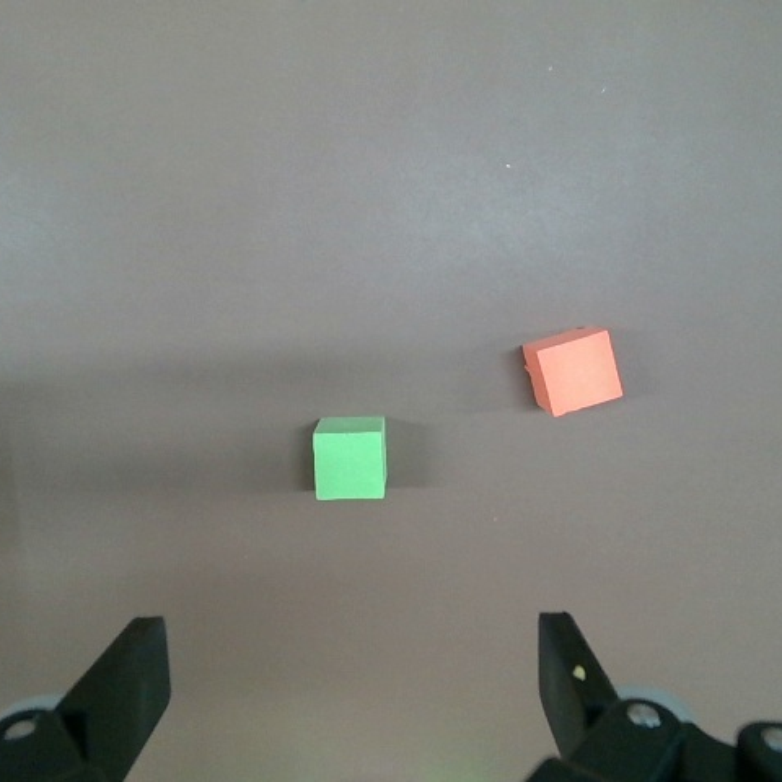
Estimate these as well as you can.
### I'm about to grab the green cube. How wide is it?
6.0 centimetres

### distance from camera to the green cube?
53.8 centimetres

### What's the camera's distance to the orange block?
52.3 centimetres

